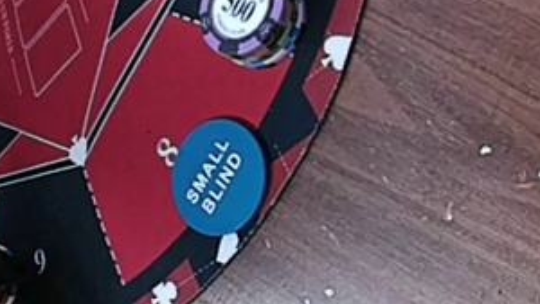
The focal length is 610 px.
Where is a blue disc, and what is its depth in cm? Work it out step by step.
Position in the image: (220, 164)
Endpoints: (220, 121), (220, 236)
Apparent size = 236 − 121 = 115 px
Actual size ≈ 4.8 cm
Depth = focal length × actual size ÷ apparent size = 610 × 4.8 ÷ 115 = 25.5 cm
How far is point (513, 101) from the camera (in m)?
0.20
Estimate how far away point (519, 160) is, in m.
0.20
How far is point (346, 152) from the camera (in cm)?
23.0
